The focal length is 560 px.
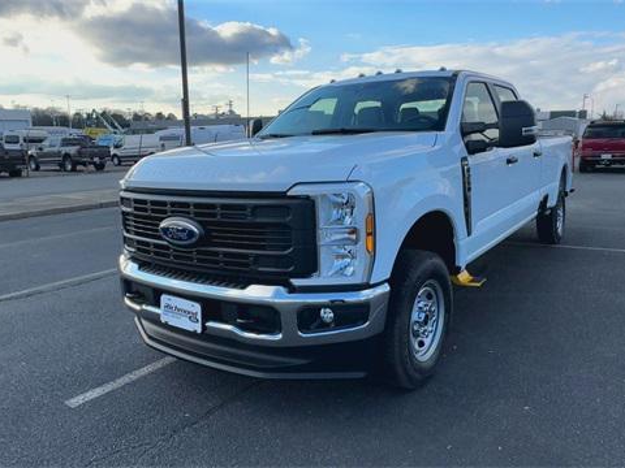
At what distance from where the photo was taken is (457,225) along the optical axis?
3950mm

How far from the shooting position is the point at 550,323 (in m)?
4.66

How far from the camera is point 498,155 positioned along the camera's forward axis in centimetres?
478

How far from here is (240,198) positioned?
3009 mm

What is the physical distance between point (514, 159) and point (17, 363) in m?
4.50

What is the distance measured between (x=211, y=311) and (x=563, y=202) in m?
6.75

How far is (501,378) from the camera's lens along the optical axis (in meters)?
3.63

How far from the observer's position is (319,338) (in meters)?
2.89

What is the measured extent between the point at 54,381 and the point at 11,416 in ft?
1.55

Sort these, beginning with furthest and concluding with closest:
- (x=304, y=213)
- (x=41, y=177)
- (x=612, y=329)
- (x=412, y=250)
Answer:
(x=41, y=177) → (x=612, y=329) → (x=412, y=250) → (x=304, y=213)

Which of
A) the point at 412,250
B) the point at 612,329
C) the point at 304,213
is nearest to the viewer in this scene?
the point at 304,213

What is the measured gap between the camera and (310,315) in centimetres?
289

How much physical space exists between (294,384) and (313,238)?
129 cm

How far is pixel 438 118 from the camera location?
4193mm

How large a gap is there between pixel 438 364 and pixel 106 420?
7.10ft

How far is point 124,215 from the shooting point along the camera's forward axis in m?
3.86

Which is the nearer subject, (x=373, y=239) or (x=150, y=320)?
(x=373, y=239)

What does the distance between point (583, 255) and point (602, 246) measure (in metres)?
0.79

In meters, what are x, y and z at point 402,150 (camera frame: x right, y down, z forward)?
(0.57, -0.53, 3.48)

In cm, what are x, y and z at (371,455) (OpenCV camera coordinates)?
(30, 114, 285)

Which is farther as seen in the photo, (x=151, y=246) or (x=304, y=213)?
(x=151, y=246)

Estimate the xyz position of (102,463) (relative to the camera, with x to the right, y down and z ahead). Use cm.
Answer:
(-107, 117, 291)

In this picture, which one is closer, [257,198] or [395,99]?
[257,198]
